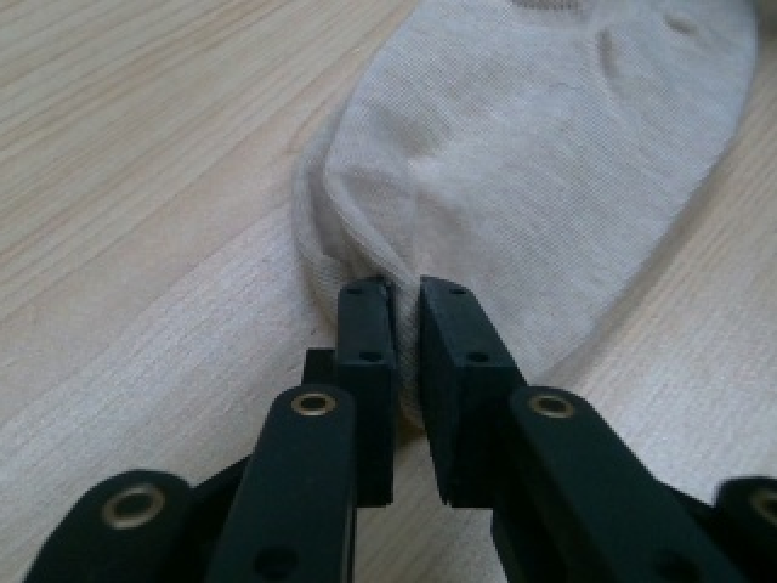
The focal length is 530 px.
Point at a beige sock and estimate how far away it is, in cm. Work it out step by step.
Position in the image: (506, 166)
Edges: (377, 58), (646, 262)
Size in the image = sqrt((646 - 377)^2 + (262 - 58)^2) = 338 px
Real size: about 8.6 cm
Depth = focal length * real size / size in the image = 530 * 8.6 / 338 = 13.5 cm
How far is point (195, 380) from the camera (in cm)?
12.0
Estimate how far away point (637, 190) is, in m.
0.13
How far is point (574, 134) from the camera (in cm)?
14.1
